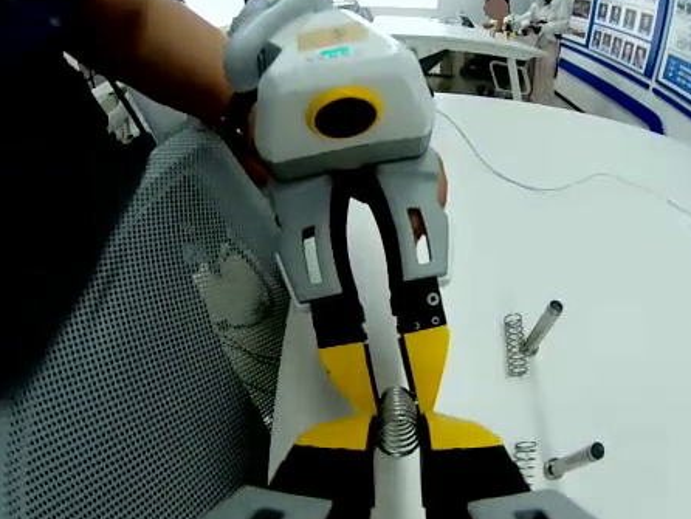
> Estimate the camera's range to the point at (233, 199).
Roughly 28.1 centimetres
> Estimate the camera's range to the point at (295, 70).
Roughly 9.5 centimetres
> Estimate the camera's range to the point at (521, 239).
Roughly 31.5 centimetres
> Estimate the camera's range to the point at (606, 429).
Roughly 16.3 centimetres
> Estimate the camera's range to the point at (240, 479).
Roughly 19.7 centimetres
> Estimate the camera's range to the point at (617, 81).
Roughly 191.9 centimetres
